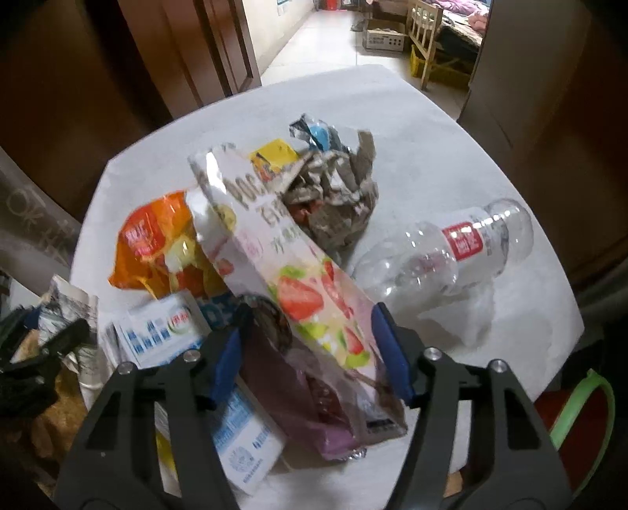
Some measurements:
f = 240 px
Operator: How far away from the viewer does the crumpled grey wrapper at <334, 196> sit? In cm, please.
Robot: Close to 15.2 centimeters.
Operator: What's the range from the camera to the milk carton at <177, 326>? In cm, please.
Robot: Close to 11.0 centimeters.
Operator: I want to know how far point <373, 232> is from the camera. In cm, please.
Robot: Around 19.8 centimeters.
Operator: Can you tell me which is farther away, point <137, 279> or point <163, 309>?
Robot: Point <137, 279> is further.
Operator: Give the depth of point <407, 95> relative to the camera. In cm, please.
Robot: That's 29.0 centimeters.
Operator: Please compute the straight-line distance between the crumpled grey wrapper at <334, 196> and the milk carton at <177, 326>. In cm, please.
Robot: Close to 12.2 centimeters.
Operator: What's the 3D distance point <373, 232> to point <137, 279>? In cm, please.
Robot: Roughly 19.4 centimeters in a straight line.
